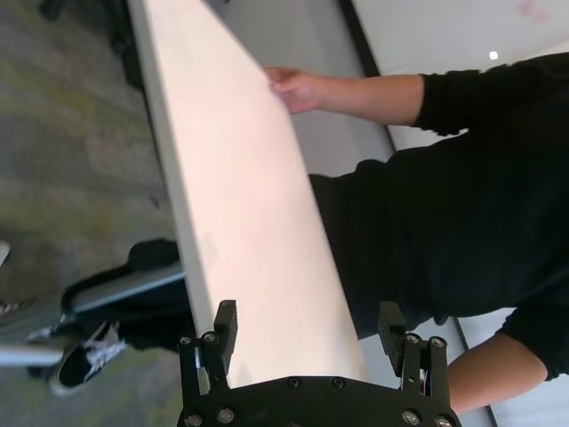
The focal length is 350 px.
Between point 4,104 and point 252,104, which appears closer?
point 252,104

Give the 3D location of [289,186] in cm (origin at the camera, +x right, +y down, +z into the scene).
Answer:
(0.7, -4.3, 52.1)

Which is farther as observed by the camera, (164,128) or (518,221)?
(518,221)

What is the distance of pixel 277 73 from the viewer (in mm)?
635

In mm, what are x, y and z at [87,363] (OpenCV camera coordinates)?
(-526, 395, 927)

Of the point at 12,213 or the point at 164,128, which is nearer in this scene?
the point at 164,128

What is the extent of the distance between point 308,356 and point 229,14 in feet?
5.410

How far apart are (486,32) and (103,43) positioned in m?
1.564

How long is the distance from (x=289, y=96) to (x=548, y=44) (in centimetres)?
106.7

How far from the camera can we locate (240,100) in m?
0.439

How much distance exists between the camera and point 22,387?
0.827 meters

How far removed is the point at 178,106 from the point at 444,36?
4.353 ft

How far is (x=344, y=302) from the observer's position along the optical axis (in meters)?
0.608

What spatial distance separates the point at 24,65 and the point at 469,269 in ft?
4.575

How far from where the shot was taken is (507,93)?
1.999ft

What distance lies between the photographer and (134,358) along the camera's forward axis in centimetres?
115.0

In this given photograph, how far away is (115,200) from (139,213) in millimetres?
122

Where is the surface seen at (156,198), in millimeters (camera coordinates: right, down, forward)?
(-566, -73, 1541)

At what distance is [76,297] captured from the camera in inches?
20.70

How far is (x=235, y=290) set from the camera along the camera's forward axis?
271 millimetres

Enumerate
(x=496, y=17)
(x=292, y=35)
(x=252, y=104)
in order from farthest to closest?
1. (x=292, y=35)
2. (x=496, y=17)
3. (x=252, y=104)

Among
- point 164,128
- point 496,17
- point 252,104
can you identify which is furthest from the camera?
point 496,17

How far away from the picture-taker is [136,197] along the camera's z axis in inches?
56.21
